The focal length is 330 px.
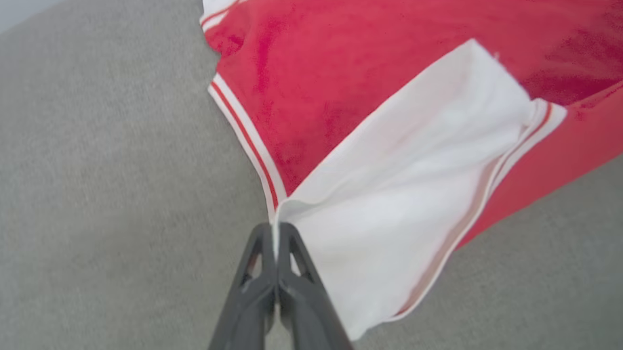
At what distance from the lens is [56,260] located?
24.4cm

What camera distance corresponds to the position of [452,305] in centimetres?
23.5

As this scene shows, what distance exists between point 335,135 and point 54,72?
0.29 m

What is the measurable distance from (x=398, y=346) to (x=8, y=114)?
1.334ft

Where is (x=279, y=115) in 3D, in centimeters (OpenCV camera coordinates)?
(-2.5, -4.6, 25.1)

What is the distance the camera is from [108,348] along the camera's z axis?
8.82 inches

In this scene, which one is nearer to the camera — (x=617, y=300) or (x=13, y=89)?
(x=617, y=300)

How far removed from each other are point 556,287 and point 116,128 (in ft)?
1.20

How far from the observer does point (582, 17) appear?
0.28 m

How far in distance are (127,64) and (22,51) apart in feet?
0.46

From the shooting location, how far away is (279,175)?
250mm

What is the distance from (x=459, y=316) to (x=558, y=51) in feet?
0.70

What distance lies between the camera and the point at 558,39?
27.0cm

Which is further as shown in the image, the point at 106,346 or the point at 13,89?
the point at 13,89

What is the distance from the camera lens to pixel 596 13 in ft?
0.90

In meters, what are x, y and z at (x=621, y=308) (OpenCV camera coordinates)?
(0.220, 0.095, 0.243)

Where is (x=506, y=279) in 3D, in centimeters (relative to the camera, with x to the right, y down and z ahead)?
(13.5, 7.3, 24.0)

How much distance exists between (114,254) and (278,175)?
144mm

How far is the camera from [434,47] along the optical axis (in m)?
0.27

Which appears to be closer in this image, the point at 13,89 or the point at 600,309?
the point at 600,309

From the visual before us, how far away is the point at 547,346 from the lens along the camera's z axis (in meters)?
0.24
